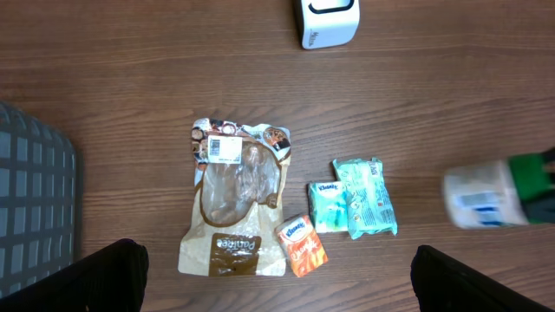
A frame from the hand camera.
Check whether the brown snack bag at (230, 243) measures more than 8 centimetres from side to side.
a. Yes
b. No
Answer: a
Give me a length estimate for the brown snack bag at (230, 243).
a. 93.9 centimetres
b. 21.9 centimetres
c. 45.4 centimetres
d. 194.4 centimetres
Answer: b
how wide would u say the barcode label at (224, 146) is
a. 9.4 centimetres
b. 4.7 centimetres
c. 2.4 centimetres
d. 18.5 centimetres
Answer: b
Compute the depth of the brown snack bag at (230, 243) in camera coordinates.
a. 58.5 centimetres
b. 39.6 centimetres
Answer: b
